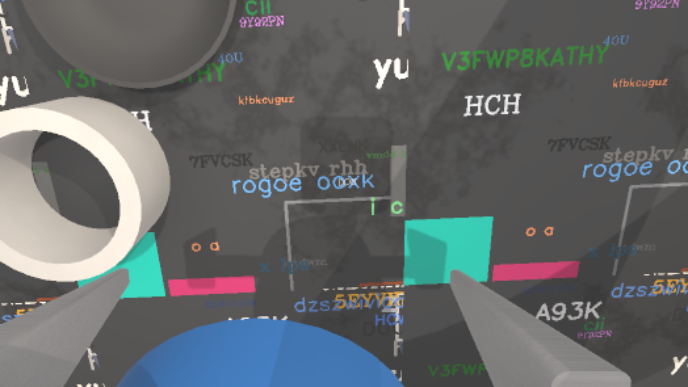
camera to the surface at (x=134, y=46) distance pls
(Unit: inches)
9 inches

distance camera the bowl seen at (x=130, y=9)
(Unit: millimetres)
230 millimetres

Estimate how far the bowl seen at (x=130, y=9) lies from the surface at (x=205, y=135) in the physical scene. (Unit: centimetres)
8 centimetres

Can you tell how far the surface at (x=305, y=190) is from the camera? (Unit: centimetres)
28 centimetres

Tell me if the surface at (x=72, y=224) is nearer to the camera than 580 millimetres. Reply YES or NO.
YES

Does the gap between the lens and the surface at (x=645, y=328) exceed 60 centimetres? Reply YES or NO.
NO

